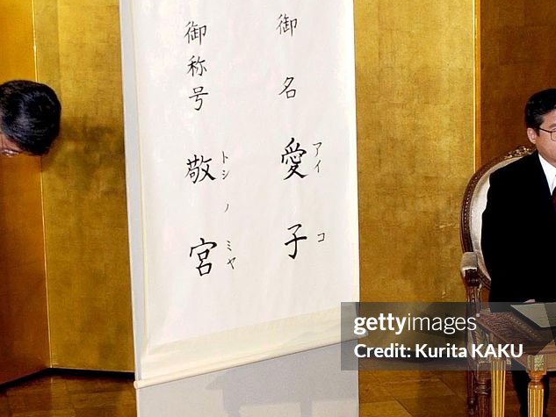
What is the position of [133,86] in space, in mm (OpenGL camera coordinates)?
(-395, 335, -2993)

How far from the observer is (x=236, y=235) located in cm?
325

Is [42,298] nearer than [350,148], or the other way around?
[350,148]

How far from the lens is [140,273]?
3.06 meters

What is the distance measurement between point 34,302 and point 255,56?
172 centimetres

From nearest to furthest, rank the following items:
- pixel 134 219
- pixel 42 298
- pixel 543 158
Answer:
1. pixel 134 219
2. pixel 543 158
3. pixel 42 298

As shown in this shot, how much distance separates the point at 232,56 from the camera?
3.16 meters

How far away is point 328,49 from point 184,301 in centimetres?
90

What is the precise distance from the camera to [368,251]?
4624mm

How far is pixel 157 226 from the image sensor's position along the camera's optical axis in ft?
10.1

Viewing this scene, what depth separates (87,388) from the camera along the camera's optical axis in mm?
4342

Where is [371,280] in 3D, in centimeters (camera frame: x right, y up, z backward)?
(40, -31, -464)

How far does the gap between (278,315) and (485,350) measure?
0.74 m

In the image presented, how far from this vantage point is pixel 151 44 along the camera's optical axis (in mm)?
3001

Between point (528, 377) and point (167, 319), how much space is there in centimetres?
121

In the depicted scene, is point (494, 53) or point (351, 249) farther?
point (494, 53)

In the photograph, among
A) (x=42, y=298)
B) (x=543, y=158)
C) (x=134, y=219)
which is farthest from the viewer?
(x=42, y=298)

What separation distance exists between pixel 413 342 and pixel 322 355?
133 cm

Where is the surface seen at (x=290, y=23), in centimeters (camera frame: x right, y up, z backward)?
(4, 55, -328)

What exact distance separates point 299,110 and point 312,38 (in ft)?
0.73

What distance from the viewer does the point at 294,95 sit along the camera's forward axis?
3322mm

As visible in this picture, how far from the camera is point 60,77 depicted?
426 centimetres
